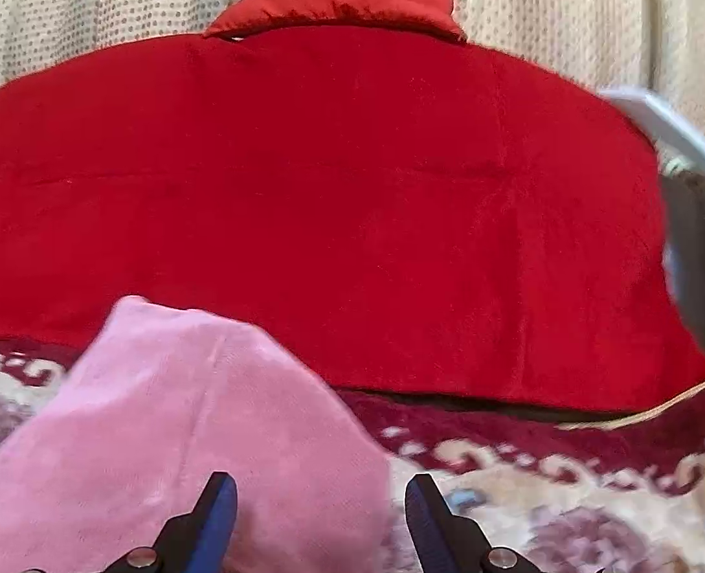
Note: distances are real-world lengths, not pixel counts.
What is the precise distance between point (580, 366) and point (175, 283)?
1.584ft

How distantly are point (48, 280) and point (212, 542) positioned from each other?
1.684 feet

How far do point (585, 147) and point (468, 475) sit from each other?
495 millimetres

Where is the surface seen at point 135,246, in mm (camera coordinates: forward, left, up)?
(442, 264, 61)

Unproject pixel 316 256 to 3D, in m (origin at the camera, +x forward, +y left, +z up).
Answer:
(0.438, 0.038, 0.033)

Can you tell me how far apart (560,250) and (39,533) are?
53.5 cm

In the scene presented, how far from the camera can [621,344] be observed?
430 mm

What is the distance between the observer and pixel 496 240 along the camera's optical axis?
442 mm

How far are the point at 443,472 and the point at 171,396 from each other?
21.6cm

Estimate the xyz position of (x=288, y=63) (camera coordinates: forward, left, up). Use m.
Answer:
(0.505, 0.081, 0.328)

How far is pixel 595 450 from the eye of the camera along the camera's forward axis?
1.129 feet

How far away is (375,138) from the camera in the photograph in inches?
18.70

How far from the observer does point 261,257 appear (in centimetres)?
43.9

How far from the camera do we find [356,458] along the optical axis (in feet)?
0.545

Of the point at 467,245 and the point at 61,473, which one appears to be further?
the point at 467,245

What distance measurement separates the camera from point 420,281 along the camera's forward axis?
1.403ft

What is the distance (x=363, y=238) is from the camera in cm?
44.2

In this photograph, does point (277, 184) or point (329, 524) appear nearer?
point (329, 524)

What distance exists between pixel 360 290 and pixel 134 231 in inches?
11.42

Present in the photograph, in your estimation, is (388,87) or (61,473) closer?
(61,473)

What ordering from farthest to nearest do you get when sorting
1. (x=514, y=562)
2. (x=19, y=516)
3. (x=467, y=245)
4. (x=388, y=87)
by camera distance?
(x=388, y=87) > (x=467, y=245) > (x=19, y=516) > (x=514, y=562)

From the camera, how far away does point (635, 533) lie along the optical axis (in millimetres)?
228

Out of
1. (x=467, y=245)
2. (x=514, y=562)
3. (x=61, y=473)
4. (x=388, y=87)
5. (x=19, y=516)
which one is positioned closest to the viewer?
(x=514, y=562)
